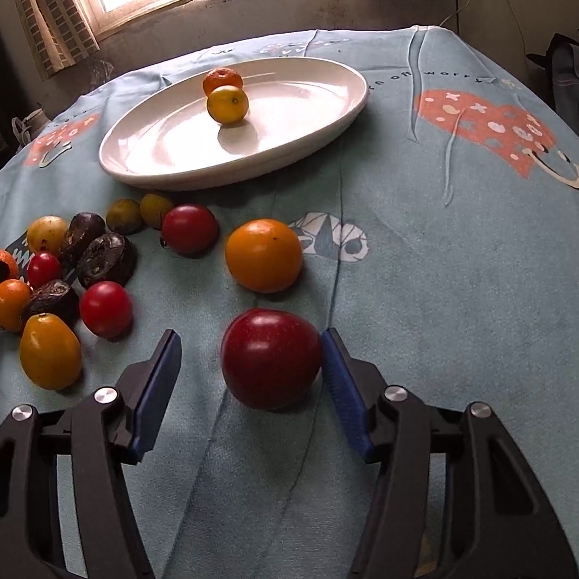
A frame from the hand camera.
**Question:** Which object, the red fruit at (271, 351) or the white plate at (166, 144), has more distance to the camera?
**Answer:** The white plate.

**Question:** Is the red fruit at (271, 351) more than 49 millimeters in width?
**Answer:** No.

